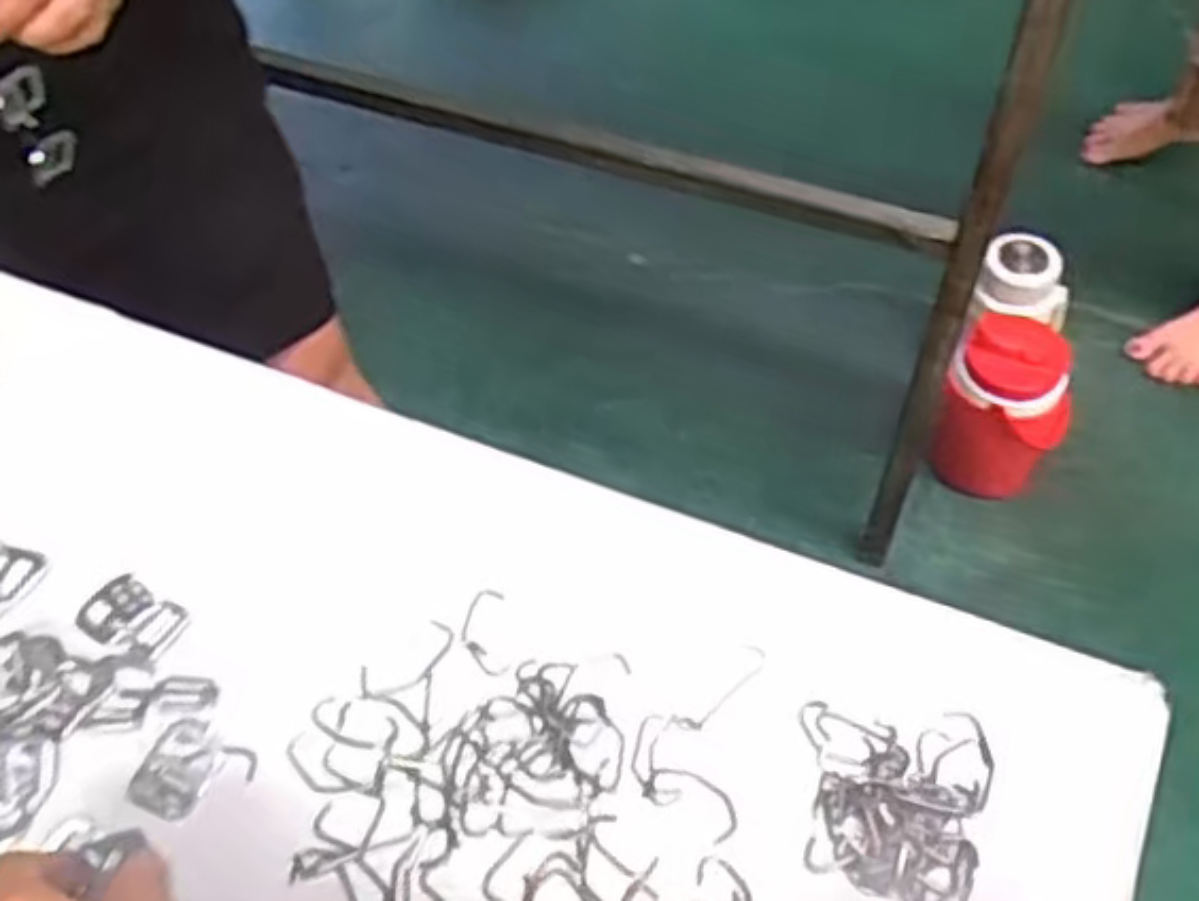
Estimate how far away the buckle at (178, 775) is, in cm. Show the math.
Endpoints: (208, 722), (152, 814)
Actual size ≈ 4.0 cm
Apparent size = √((208 − 152)² + (814 − 722)²) = 108 px
Focal length ≈ 1260 px
Depth = focal length × actual size / apparent size = 1260 × 4.0 / 108 = 46.7 cm
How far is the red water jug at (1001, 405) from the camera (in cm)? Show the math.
Endpoints: (1000, 313), (1000, 499)
Actual size ≈ 20.8 cm
Apparent size = 499 − 313 = 186 px
Depth = focal length × actual size / apparent size = 1260 × 20.8 / 186 = 140.9 cm
